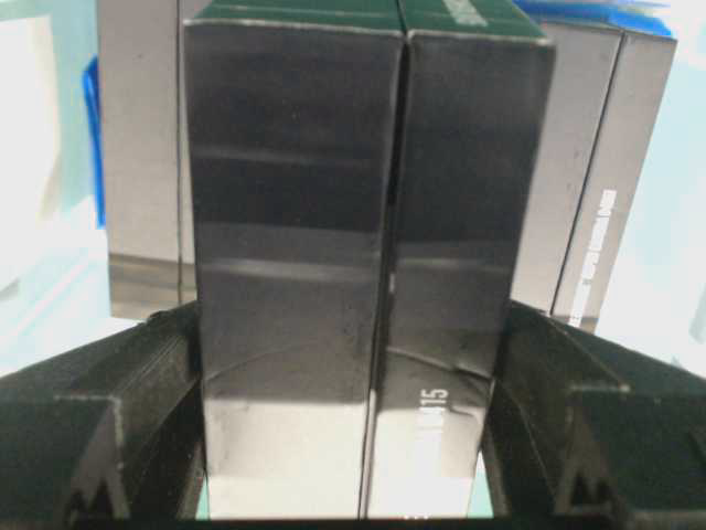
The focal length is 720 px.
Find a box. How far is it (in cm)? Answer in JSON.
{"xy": [292, 82], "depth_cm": 9.8}
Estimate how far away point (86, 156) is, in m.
0.35
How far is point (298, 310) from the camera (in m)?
0.12
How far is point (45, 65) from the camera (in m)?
0.30
